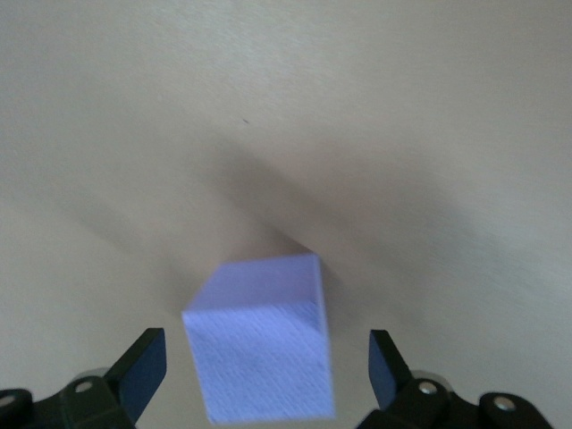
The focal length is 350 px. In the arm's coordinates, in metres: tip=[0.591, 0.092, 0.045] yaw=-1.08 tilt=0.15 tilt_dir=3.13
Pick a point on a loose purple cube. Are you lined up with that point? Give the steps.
Loose purple cube: at (264, 350)
Where the gripper would land: (267, 349)
Error right in the picture ≈ -0.001 m
Error up in the picture ≈ 0.005 m
Picture right, in the arm's axes = (cos(yaw), sin(yaw)) = (cos(-1.08), sin(-1.08)) = (0.471, -0.882)
Picture up, in the arm's axes = (-sin(yaw), cos(yaw)) = (0.882, 0.471)
Move = error right * picture right + error up * picture up = -0.001 * (0.471, -0.882) + 0.005 * (0.882, 0.471) = (0.004, 0.003) m
New position = tip + move = (0.591, 0.092) + (0.004, 0.003) = (0.595, 0.095) m
Length of the move = sqrt(0.004^2 + 0.003^2) = 0.005 m
Lined up (within 0.02 m)? 0.005 < 0.02, so yes
